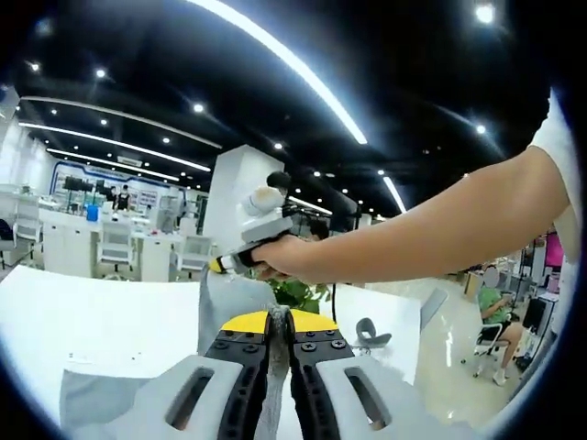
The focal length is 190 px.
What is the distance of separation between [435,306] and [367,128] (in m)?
2.569

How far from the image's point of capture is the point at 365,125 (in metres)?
2.432

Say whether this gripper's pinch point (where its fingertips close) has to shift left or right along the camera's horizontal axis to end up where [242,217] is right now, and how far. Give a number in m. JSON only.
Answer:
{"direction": "left", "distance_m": 0.063}

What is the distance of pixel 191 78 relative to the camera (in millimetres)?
1840

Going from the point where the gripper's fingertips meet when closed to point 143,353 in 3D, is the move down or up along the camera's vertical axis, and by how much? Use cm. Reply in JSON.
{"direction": "down", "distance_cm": 30.7}

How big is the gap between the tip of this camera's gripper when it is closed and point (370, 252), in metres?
0.098

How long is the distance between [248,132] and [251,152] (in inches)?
16.10

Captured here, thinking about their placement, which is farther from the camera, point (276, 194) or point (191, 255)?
point (191, 255)

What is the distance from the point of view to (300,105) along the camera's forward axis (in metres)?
2.402

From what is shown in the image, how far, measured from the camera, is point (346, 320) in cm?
88.9

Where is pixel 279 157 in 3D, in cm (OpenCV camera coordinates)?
(-16.8, -140.3, 394.4)

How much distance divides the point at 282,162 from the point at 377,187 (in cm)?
246.4

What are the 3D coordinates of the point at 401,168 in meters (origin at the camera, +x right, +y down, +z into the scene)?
(2.300, -1.121, 3.330)

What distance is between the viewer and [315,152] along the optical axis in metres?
3.633

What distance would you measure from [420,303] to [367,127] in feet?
8.022

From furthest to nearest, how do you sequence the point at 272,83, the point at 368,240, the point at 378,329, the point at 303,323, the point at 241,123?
the point at 241,123, the point at 272,83, the point at 378,329, the point at 368,240, the point at 303,323

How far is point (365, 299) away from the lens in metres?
1.301

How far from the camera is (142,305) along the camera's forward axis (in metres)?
0.580

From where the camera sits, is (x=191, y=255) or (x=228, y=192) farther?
(x=228, y=192)

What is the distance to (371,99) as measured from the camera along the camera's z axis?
6.198ft

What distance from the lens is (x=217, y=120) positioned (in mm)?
2858

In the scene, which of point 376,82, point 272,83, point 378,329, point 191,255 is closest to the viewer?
point 378,329

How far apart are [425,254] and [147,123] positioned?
4532mm

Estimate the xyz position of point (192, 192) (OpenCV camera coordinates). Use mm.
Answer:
(-2975, -994, 5539)

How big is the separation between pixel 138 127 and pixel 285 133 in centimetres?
326.2

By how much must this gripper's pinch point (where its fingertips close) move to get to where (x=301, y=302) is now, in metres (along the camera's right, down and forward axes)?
(0.050, 0.212, 0.492)

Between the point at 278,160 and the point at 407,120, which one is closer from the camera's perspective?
the point at 407,120
